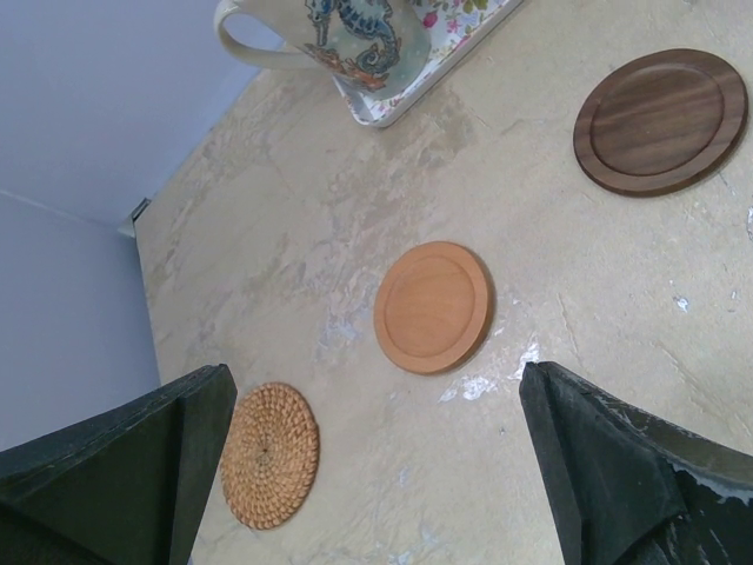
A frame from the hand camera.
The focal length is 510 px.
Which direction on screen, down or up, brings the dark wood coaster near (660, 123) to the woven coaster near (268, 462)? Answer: Down
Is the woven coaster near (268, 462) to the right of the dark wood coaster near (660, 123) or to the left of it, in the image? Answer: Left
